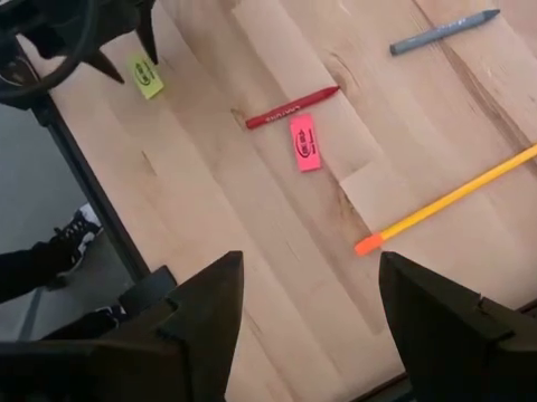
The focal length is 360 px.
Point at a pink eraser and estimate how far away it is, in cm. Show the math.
Location: (302, 122)
Edges: (299, 115), (310, 169)
Size in pixels = sqrt((310 - 299)^2 + (169 - 115)^2) = 55 px
Physical size ≈ 4.9 cm
Depth = focal length * physical size / size in pixels = 360 * 4.9 / 55 = 32.1 cm
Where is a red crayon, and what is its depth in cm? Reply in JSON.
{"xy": [324, 94], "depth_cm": 31.4}
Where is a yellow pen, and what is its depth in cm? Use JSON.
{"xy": [371, 243], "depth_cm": 30.2}
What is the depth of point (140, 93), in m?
0.352
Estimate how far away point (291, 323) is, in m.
0.321
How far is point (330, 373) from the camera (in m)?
0.314
